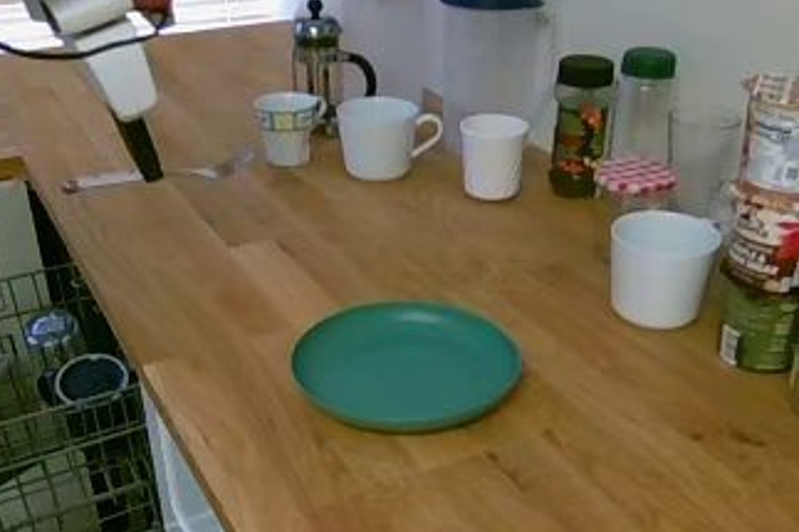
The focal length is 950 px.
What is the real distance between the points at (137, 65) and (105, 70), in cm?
2.7
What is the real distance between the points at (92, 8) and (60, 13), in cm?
2.5
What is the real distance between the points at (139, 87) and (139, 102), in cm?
1.3
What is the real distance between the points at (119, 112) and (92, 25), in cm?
7.1
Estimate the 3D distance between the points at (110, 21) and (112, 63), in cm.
3.3
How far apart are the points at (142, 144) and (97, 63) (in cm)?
14.2
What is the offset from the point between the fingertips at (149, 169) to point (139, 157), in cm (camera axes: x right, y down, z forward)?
-0.3, -0.6, -2.6
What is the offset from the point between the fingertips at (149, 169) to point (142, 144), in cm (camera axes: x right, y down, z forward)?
0.2, -1.7, -3.4
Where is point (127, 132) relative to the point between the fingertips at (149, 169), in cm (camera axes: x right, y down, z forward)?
-0.8, -2.4, -5.0
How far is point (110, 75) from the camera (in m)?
0.790
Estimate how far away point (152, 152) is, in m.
0.931
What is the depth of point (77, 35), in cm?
77.8
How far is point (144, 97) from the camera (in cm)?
81.1
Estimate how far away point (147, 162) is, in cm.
93.5
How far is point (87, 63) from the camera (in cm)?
78.0
